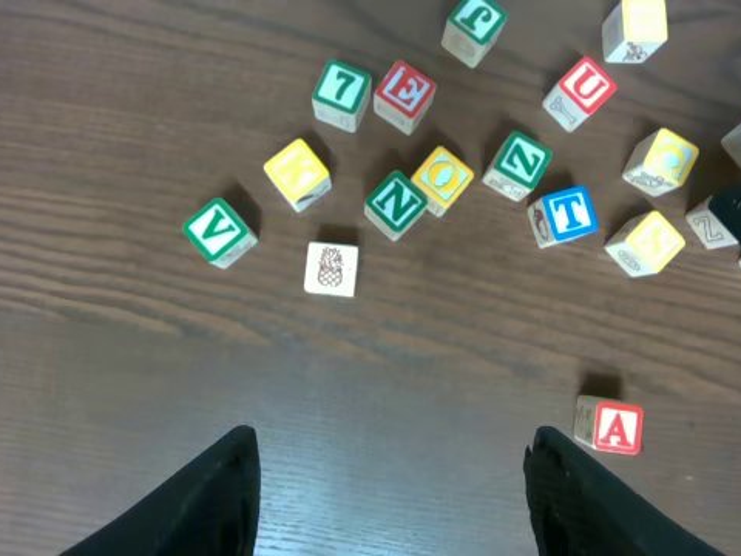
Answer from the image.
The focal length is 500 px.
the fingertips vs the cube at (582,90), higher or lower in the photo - Lower
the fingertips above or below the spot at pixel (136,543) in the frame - Above
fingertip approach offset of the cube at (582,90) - 27.5 centimetres
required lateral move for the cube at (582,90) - Right
